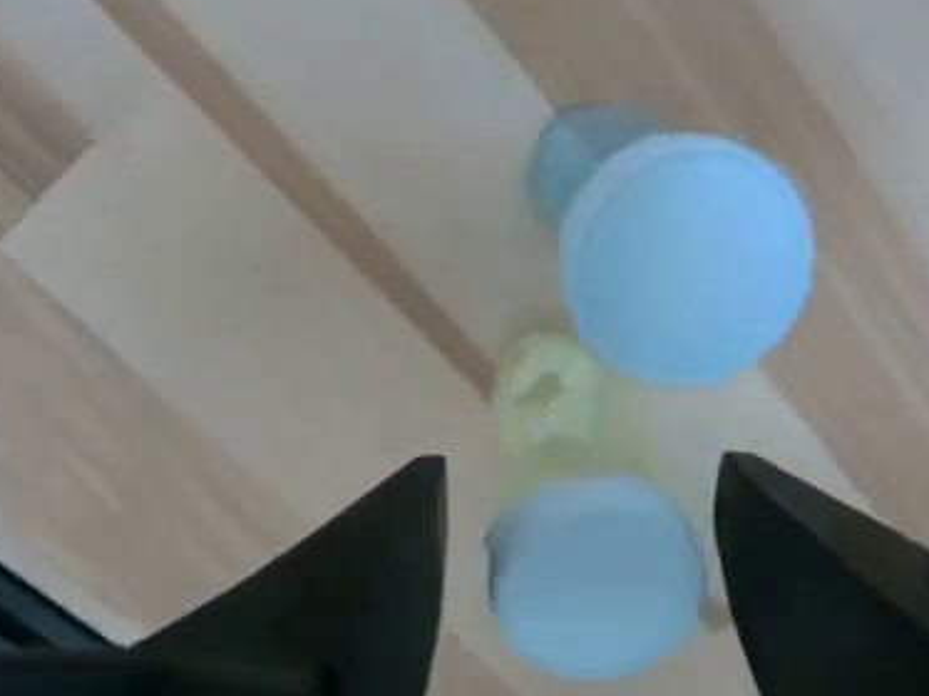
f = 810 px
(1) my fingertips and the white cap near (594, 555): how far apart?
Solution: 1.5 centimetres
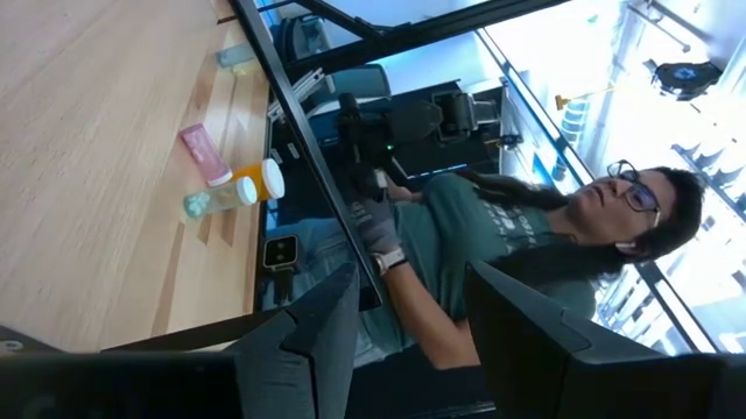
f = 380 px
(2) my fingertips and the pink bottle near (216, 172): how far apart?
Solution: 35.6 centimetres
